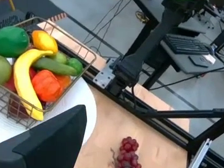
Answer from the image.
Input: Would a 20 centimeters advance of the TCP along its approach vector fall short of the banana @ (26, 85)? Yes or no?
Output: yes
Input: Sideways distance, fingertips to the banana @ (26, 85)?
Output: left by 25.8 centimeters
